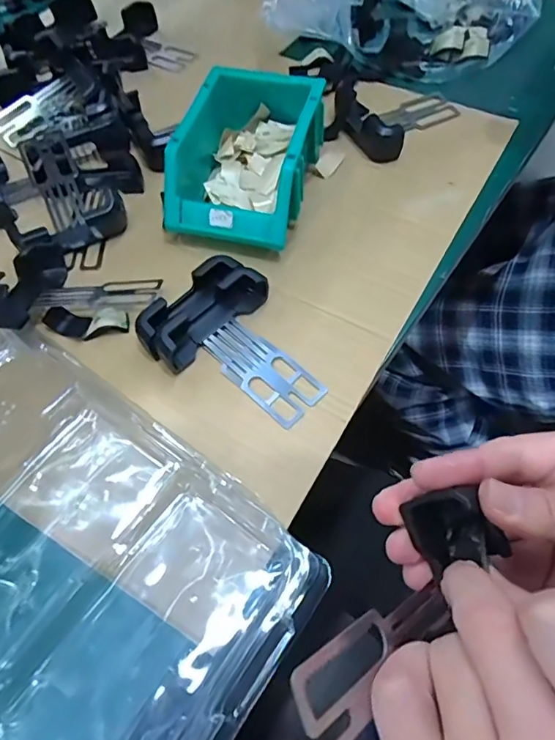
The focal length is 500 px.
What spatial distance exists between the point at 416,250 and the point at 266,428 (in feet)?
0.670

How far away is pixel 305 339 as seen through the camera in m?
0.388

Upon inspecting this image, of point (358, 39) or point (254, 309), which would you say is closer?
point (254, 309)

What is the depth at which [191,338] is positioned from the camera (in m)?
0.387

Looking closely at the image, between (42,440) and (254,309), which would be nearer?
(42,440)

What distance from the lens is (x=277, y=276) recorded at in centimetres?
42.1

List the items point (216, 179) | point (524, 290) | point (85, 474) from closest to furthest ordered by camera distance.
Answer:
point (85, 474), point (216, 179), point (524, 290)

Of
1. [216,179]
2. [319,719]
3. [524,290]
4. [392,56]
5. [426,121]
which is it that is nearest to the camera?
[319,719]

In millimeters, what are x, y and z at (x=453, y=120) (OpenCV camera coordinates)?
(177, -250, 502)

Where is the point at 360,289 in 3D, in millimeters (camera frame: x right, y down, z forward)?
(69, -66, 413)

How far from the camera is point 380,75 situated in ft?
1.795

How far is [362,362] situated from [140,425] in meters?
0.167

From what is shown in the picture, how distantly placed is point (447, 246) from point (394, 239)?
4.6 centimetres

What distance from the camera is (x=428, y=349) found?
710 mm

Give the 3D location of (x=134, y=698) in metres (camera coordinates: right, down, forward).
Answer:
(-0.079, 0.182, 0.278)

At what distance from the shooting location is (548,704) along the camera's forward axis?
13.9 cm

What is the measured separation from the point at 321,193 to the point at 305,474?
0.270m

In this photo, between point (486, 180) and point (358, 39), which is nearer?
point (486, 180)

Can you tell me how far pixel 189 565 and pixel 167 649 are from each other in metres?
0.047

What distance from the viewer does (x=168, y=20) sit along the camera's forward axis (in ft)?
2.132

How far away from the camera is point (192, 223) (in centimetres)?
42.1

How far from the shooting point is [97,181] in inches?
18.83

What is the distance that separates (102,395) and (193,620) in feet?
0.527
